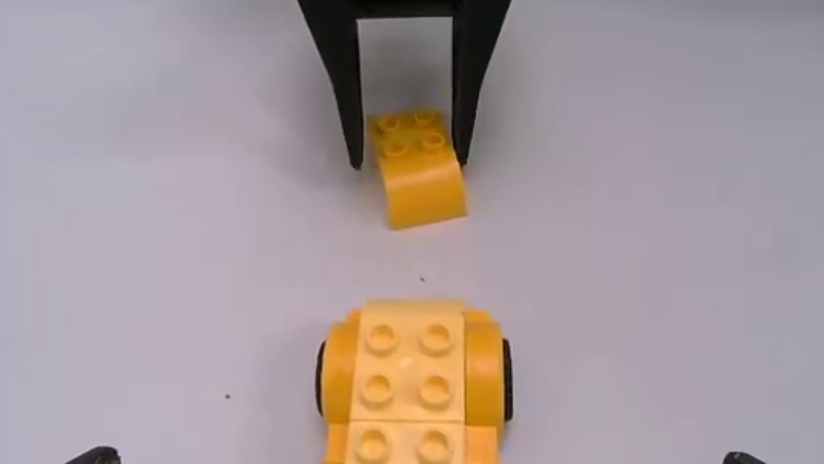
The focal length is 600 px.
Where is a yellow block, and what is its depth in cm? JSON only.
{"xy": [418, 159], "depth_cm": 24.5}
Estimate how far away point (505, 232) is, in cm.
24.8
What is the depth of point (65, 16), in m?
0.369
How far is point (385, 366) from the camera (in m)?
0.171
